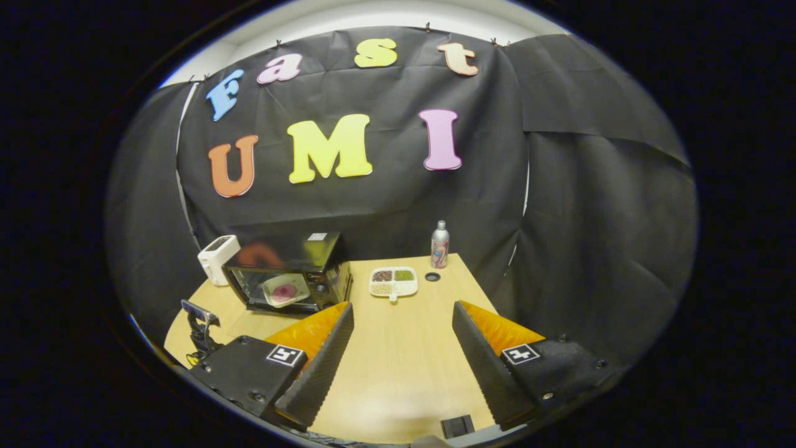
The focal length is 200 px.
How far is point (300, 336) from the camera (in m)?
0.09
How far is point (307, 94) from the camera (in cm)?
60.2
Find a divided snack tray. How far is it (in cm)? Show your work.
Pixel: (393, 280)
Endpoints: (369, 284), (417, 284)
Size in pixels = 417 - 369 = 48 px
Physical size: about 15.4 cm
Distance = focal length * physical size / size in pixels = 200 * 15.4 / 48 = 64.2 cm
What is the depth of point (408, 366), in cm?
33.1
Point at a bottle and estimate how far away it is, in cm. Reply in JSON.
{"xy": [440, 237], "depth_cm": 66.7}
